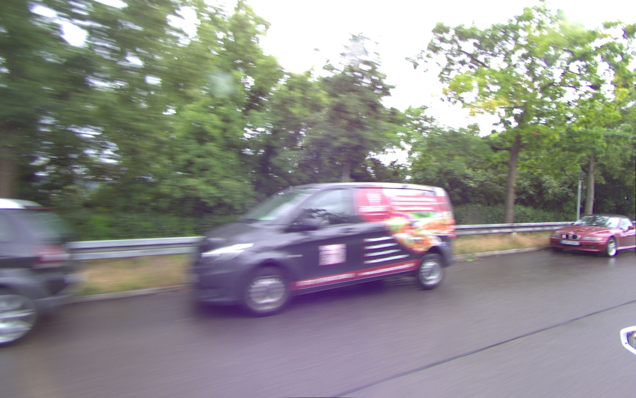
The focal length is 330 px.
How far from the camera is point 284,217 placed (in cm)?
469

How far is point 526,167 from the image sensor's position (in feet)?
58.9

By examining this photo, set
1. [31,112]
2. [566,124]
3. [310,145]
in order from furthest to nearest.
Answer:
[566,124] > [310,145] > [31,112]

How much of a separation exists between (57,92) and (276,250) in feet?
16.5

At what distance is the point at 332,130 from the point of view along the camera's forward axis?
8416 millimetres

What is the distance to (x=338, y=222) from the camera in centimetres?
507

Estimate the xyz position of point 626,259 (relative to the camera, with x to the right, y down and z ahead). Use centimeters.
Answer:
(871, 158, 927)

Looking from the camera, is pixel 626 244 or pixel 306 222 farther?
pixel 626 244

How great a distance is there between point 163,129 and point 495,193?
64.3ft

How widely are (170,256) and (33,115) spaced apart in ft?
10.5

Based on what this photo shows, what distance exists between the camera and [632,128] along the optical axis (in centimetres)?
1548

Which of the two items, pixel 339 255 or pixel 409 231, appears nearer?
pixel 339 255

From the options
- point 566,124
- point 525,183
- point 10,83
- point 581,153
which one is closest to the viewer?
point 10,83

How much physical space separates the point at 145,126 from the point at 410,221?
5005 mm

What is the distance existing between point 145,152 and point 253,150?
22.5 feet

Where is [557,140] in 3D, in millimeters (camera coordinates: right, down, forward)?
(9625, -2372, 13249)

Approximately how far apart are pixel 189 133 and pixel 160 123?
17.4 ft

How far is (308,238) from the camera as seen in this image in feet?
15.9

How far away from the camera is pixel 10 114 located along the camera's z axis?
5.15 m

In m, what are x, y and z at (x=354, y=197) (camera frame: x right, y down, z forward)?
(0.55, -0.07, 5.29)

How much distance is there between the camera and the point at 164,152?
10.8 metres

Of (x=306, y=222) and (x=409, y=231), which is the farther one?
(x=409, y=231)

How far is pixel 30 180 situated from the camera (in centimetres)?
1023
